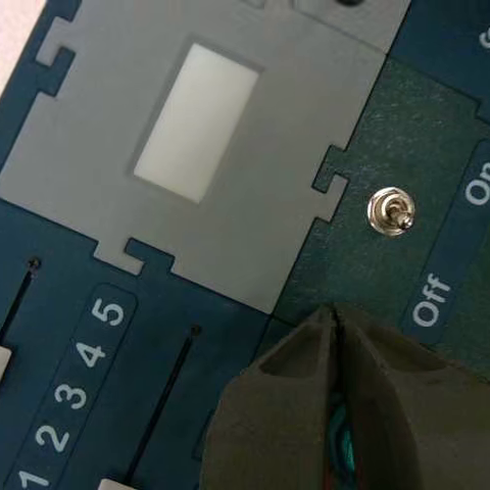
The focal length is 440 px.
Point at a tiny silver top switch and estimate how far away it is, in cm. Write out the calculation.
Location: (391, 213)
Opposite edges: (390, 187), (390, 236)
Size in pixels = 236 − 187 = 49 px
Actual size ≈ 1.7 cm
Distance = focal length × actual size ÷ size in pixels = 440 × 1.7 ÷ 49 = 15.3 cm
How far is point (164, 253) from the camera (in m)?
0.147
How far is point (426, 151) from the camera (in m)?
0.156
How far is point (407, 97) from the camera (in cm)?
15.5
